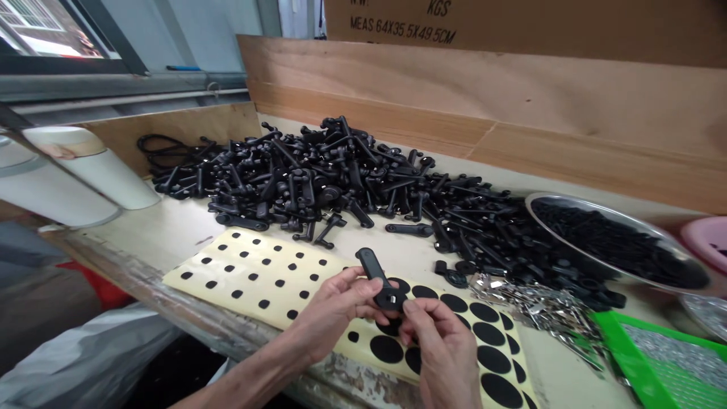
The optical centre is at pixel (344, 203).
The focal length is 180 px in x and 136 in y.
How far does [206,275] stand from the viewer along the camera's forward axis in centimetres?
26.2

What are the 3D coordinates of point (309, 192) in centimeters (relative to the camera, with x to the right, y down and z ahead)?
(-6.5, -2.8, 33.3)

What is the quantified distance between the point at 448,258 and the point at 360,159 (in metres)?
0.33

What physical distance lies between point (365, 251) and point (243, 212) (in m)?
0.27

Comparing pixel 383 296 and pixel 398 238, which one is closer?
pixel 383 296

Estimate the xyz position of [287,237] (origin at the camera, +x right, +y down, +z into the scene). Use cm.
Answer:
(-10.9, 8.7, 34.3)

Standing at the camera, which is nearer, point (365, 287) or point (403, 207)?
point (365, 287)

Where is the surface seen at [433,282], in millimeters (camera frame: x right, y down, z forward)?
(151, 176, 300)

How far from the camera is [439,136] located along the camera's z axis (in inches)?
17.62

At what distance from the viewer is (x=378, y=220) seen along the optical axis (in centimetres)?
40.6

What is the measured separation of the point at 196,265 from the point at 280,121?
603mm

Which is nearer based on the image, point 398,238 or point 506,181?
point 398,238

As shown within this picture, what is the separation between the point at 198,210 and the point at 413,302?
1.474 ft

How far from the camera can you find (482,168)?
46.6 cm

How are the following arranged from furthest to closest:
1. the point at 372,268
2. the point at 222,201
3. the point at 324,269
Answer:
1. the point at 222,201
2. the point at 324,269
3. the point at 372,268

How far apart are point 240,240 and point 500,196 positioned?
0.59 metres

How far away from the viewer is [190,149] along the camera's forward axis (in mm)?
500

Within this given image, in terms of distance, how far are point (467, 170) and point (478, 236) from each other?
245 millimetres

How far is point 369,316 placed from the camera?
0.22 meters

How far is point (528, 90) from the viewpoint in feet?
1.07

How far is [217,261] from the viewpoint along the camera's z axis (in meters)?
0.28

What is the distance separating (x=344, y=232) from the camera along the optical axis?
1.213ft

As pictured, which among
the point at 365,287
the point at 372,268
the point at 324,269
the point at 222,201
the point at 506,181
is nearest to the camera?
the point at 365,287
